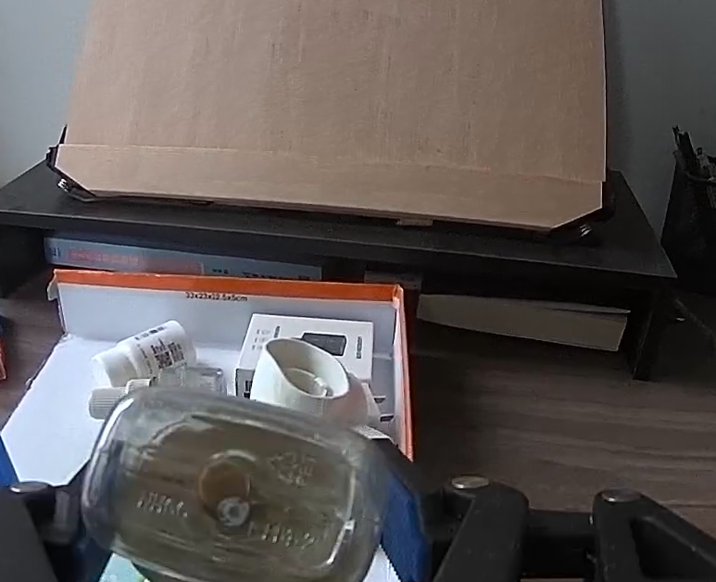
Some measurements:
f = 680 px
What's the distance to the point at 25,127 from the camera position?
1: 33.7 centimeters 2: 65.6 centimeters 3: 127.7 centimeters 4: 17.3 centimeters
2

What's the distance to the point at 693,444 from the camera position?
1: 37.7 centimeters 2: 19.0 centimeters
1

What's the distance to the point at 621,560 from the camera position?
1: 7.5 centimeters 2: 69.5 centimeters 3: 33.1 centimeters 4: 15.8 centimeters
1

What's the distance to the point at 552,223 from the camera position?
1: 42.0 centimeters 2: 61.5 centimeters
1

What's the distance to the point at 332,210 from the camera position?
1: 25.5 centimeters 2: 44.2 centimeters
2

